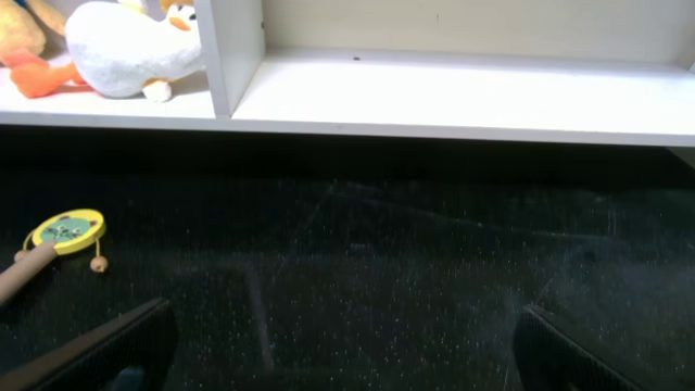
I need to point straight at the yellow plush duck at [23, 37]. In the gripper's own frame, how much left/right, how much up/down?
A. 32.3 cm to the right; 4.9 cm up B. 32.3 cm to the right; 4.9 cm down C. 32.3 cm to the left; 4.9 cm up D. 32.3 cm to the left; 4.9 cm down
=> C. 32.3 cm to the left; 4.9 cm up
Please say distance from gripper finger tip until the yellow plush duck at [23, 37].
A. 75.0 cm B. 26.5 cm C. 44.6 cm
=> C. 44.6 cm
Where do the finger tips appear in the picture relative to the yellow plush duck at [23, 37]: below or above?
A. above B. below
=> B. below
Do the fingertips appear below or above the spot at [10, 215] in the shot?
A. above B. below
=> B. below
